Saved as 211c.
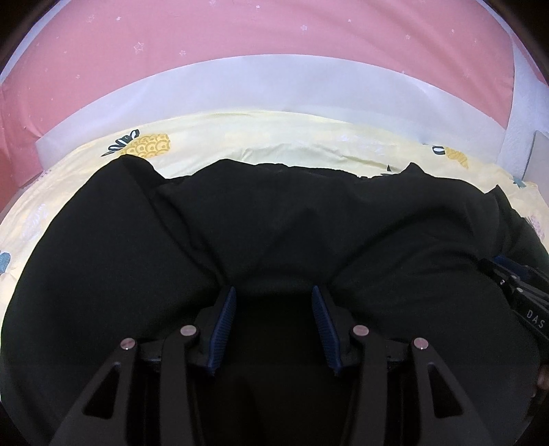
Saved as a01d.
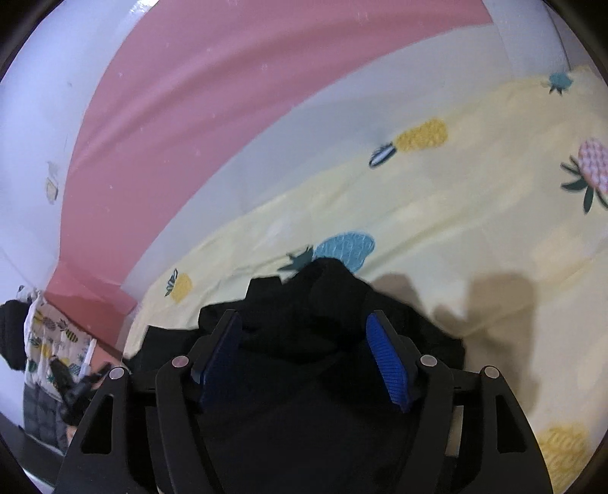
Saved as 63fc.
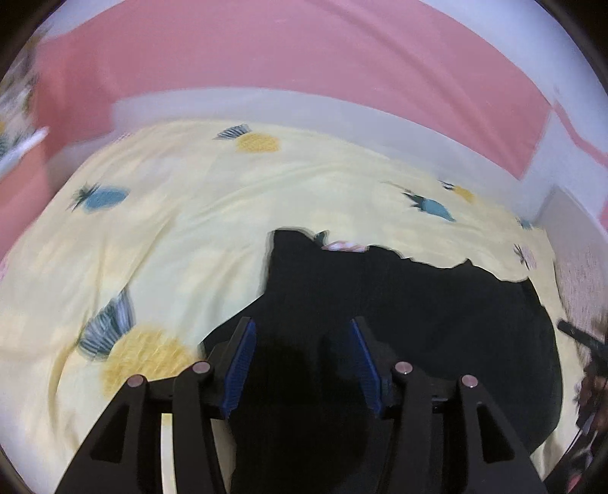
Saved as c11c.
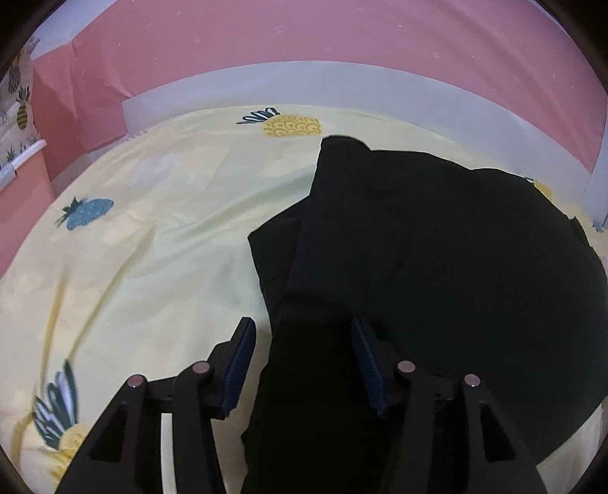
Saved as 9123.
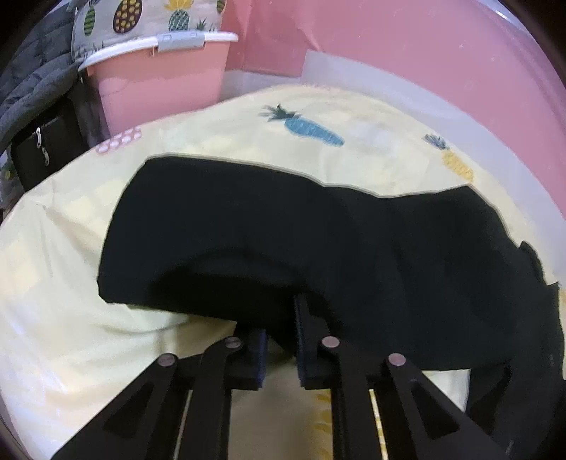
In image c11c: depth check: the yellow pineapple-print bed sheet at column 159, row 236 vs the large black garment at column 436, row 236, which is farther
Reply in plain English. In terms of distance to the camera, between the yellow pineapple-print bed sheet at column 159, row 236 and the large black garment at column 436, row 236 the larger belongs to the yellow pineapple-print bed sheet.
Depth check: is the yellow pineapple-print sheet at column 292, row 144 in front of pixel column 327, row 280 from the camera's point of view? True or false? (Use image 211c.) false
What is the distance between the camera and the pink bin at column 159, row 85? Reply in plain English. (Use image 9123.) The pink bin at column 159, row 85 sits 32.9 centimeters from the camera.
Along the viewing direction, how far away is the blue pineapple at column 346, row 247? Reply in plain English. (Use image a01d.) The blue pineapple at column 346, row 247 sits 35.2 centimeters from the camera.
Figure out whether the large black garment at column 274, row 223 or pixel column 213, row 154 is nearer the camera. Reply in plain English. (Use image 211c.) Between pixel column 213, row 154 and the large black garment at column 274, row 223, the one more in the foreground is the large black garment at column 274, row 223.
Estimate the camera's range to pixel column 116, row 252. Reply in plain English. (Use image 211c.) Pixel column 116, row 252 lies at roughly 10.4 centimeters from the camera.
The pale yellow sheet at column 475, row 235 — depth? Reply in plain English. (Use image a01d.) The distance from the camera to the pale yellow sheet at column 475, row 235 comes out to 23.0 centimeters.
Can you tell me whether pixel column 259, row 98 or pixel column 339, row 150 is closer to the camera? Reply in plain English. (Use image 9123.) Between pixel column 339, row 150 and pixel column 259, row 98, the nearer to the camera turns out to be pixel column 339, row 150.
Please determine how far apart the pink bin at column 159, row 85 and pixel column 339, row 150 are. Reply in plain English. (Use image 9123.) Taking depth into account, the pink bin at column 159, row 85 and pixel column 339, row 150 are 42.4 centimeters apart.
